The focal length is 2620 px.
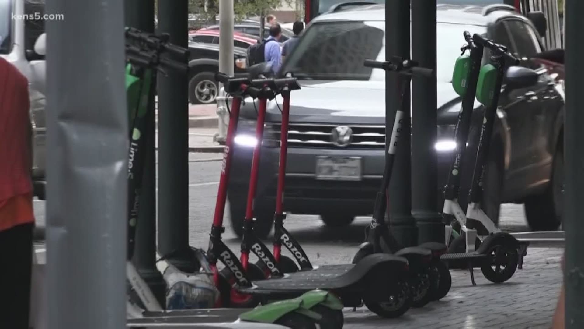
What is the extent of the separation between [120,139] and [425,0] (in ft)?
38.6

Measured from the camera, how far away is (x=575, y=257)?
7.05m

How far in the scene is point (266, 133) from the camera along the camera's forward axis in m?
20.1

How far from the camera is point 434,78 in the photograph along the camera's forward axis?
57.6 feet

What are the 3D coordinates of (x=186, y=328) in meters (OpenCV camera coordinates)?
(-0.43, 0.67, 10.67)

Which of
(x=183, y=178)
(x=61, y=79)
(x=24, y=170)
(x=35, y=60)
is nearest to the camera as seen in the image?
(x=61, y=79)

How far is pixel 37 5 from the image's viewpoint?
2230 cm

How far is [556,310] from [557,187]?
13502mm

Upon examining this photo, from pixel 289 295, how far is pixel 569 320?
637 centimetres

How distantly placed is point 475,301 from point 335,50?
717cm

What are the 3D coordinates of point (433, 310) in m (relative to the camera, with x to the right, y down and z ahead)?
(0.81, 0.84, 15.06)

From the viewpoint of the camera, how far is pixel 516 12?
2458 centimetres

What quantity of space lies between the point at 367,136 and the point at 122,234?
45.6 ft

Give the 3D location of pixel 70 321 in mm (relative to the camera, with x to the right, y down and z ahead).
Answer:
(-520, 368, 6145)

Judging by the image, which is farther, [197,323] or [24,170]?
[197,323]

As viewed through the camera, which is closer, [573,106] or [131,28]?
[573,106]

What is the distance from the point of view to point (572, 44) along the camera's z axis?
6988mm

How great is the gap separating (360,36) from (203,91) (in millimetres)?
36190

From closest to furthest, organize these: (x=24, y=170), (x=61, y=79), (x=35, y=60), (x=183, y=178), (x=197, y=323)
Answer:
(x=61, y=79), (x=24, y=170), (x=197, y=323), (x=183, y=178), (x=35, y=60)

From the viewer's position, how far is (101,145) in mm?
6105

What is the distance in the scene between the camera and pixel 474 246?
17.4 m

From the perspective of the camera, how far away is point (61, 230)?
6.13 metres

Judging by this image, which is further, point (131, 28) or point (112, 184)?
point (131, 28)
